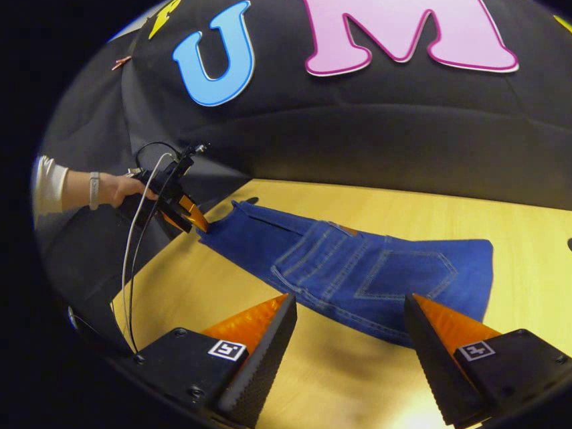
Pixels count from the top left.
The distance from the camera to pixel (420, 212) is 38.6cm.
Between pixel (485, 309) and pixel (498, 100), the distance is 36.8cm.
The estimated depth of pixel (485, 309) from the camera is 15.0cm.
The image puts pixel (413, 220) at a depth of 37.9cm.
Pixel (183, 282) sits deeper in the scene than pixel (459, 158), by 13.6cm.
